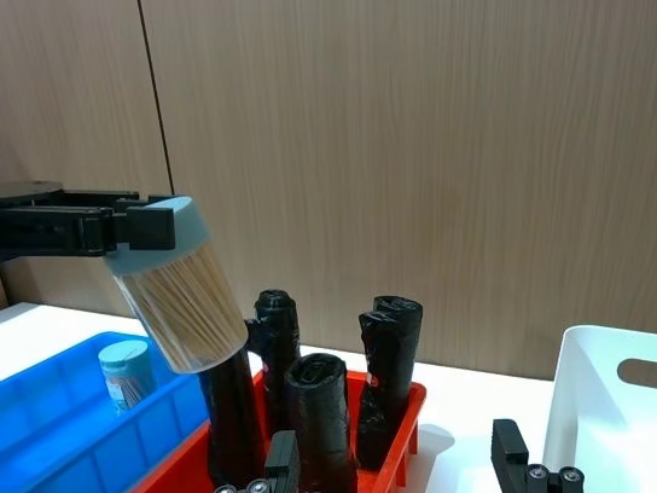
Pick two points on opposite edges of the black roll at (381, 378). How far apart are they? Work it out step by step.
True size ≈ 16.6 cm
Endpoints: (369, 468), (393, 297)
Size in the image = sqrt((393 - 369)^2 + (468 - 297)^2) = 173 px
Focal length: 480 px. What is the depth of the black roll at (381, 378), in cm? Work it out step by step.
Distance from the camera = focal length * true size / size in the image = 480 * 16.6 / 173 = 46.1 cm
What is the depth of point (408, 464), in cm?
47.5
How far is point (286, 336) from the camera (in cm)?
45.6
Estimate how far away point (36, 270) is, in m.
0.834
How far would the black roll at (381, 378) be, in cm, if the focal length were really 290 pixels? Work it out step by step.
Distance from the camera = focal length * true size / size in the image = 290 * 16.6 / 173 = 27.8 cm
